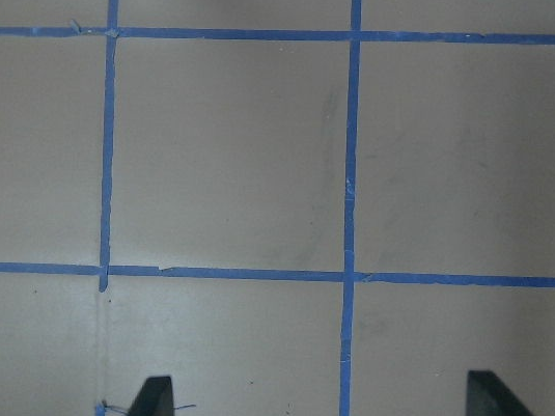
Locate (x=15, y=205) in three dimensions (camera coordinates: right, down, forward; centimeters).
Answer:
(-26.6, -0.2, 48.8)

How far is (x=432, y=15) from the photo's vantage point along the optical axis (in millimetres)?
472

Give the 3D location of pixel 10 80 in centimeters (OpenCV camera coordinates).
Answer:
(-26.8, -12.9, 48.6)

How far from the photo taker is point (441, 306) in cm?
47.6

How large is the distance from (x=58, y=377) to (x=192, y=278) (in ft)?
0.558

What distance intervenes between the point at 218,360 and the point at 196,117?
24.4cm

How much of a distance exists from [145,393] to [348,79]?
400 mm

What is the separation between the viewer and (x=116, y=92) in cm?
48.3

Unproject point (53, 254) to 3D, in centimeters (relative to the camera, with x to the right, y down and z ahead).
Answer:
(-22.6, 4.7, 48.7)

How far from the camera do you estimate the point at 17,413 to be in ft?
1.605

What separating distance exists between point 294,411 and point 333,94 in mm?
318

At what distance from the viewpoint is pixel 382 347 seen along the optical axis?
0.478 m

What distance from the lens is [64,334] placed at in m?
0.487

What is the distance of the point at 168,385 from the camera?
0.141 meters

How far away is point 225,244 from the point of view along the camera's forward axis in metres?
0.481

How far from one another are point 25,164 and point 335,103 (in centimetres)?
31.7

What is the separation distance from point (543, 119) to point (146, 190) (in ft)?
1.303

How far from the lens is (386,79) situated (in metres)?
0.474
